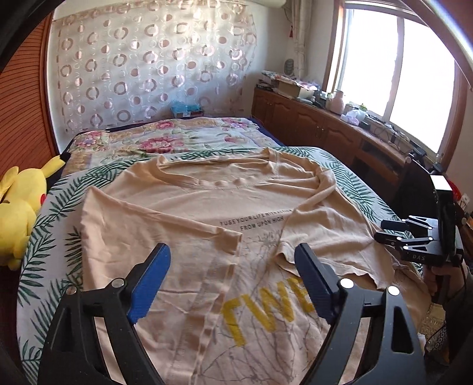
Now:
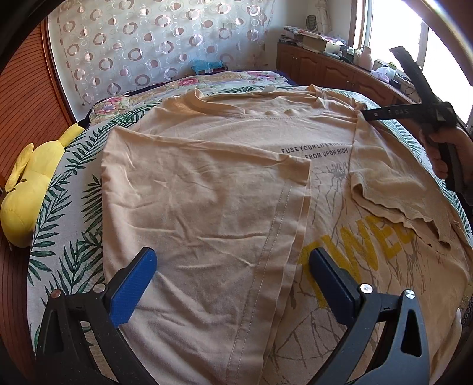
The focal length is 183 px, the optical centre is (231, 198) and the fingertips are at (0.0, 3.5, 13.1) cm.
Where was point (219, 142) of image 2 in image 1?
[171, 214]
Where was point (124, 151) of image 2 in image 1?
[99, 211]
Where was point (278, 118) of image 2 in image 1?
[225, 189]
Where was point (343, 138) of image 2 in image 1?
[284, 205]
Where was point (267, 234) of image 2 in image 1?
[198, 292]
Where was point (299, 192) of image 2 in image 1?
[227, 261]
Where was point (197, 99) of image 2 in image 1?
[158, 170]
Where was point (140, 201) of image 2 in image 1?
[110, 258]
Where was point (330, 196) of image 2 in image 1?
[254, 263]
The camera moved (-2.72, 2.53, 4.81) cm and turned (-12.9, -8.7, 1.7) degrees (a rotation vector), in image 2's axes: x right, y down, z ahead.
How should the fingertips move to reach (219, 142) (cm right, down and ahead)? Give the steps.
Match in image 1: (171, 214)
Lens distortion: too large to triangulate
Depth ≈ 17.0 cm
Right of the camera ≈ -1.2 cm
Down from the camera ≈ -5.5 cm
Offset = (right, down, depth) - fingertips = (-1.2, -5.5, 17.0) - (0.0, 3.5, 13.1) = (-1.2, -9.0, 3.9) cm
Between the fingers? no
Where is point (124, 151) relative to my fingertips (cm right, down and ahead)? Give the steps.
Match in image 1: (99, 211)
Lens distortion: too large to triangulate
Depth ≈ 16.0 cm
Right of the camera ≈ -11.0 cm
Down from the camera ≈ -4.9 cm
Offset = (right, down, depth) - fingertips = (-11.0, -4.9, 16.0) - (0.0, 3.5, 13.1) = (-11.0, -8.4, 2.9) cm
Between the fingers? no
